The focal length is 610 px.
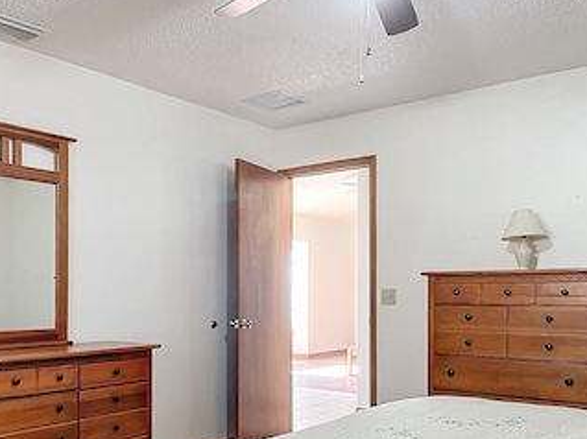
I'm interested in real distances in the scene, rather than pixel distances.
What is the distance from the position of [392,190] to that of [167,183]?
1.58 m

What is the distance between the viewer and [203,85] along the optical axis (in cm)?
404

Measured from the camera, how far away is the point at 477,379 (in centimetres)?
338

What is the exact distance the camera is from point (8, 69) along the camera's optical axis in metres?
3.36

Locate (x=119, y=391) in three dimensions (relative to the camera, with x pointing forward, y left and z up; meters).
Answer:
(3.12, 0.92, -0.92)

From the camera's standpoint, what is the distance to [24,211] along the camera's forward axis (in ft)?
11.0

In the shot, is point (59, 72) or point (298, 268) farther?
point (298, 268)

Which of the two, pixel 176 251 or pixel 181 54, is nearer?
pixel 181 54

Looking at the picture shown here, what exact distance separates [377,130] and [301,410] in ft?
9.81

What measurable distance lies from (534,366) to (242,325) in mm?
1959

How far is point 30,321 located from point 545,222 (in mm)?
3075

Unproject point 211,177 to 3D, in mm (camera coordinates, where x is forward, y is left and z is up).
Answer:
(4518, 606, 288)

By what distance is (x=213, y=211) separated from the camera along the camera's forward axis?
14.8 ft

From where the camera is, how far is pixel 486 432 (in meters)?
1.81

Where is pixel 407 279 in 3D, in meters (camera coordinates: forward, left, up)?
(4.26, -0.79, -0.43)

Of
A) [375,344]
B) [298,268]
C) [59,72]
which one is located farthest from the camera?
[298,268]

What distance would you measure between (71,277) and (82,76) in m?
1.21

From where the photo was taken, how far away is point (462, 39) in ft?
10.9

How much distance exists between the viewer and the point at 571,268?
3447 millimetres

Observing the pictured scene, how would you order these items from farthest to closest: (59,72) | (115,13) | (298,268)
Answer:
(298,268), (59,72), (115,13)

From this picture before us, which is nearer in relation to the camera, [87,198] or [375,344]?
[87,198]

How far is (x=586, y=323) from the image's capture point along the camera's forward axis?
3.10 m

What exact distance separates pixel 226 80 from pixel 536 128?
194cm
